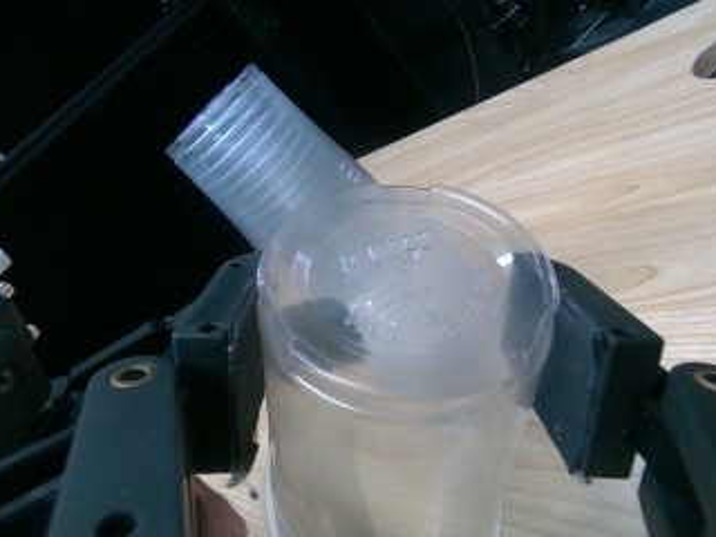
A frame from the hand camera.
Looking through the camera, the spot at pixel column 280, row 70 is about 54.6 inches away.
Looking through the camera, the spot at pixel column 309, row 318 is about 3.1 inches away.
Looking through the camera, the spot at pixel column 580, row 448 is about 3.1 inches away.
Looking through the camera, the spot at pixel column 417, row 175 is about 19.1 inches away.
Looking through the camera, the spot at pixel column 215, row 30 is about 47.6 inches away.
